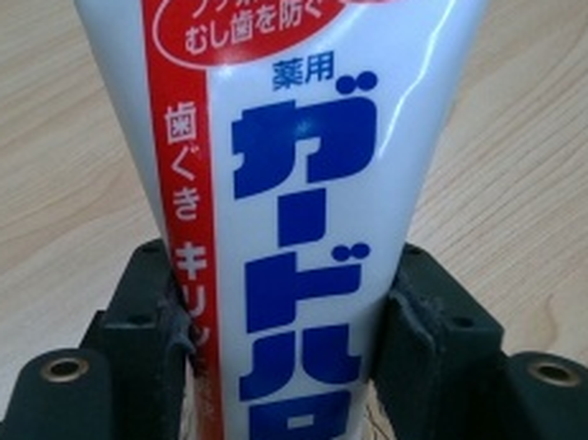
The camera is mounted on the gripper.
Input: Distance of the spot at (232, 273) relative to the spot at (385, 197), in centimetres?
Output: Somewhere around 2.4 cm.
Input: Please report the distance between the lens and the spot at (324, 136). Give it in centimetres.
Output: The spot at (324, 136) sits about 7.2 cm away.
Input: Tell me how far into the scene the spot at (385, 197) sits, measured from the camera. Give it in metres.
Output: It's 0.078 m away.
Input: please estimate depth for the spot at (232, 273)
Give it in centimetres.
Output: Estimated at 7.8 cm.
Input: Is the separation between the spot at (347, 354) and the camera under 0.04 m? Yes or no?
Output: no
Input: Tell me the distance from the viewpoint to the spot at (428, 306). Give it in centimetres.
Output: Close to 8.2 cm.
